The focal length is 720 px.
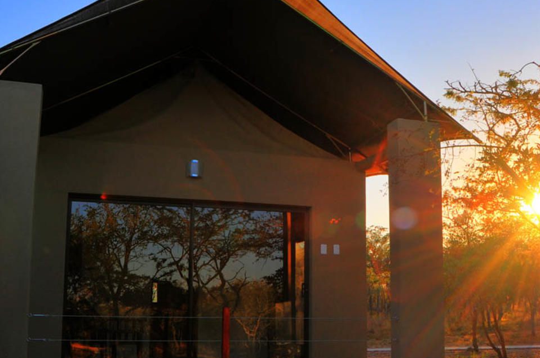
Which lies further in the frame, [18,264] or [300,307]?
[300,307]

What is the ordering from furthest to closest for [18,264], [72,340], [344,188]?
[344,188]
[72,340]
[18,264]

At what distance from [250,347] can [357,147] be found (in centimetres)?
307

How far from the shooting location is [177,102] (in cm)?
948

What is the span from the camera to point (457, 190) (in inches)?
328

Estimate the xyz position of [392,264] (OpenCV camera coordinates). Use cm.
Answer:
(137, 96, 797)

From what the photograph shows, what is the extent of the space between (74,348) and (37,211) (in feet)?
5.65

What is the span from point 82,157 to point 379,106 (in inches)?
145

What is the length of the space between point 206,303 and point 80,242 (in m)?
1.73

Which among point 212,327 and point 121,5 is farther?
point 212,327

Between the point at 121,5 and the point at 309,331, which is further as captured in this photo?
the point at 309,331

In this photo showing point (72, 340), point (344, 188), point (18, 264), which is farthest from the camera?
point (344, 188)

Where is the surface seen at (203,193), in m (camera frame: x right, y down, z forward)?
(-0.87, 0.19, 9.38)

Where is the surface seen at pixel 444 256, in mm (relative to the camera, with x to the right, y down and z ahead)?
(4225, 1883, 17079)

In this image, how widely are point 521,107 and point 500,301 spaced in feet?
38.6

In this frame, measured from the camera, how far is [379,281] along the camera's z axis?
24.7 m

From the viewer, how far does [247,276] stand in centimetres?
951

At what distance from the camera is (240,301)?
9.38 metres

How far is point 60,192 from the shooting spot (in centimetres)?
884

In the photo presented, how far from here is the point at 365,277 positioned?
9.93 meters

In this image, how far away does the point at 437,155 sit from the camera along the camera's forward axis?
8.05 meters

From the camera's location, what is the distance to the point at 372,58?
796 cm

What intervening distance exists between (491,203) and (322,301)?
8.63 ft
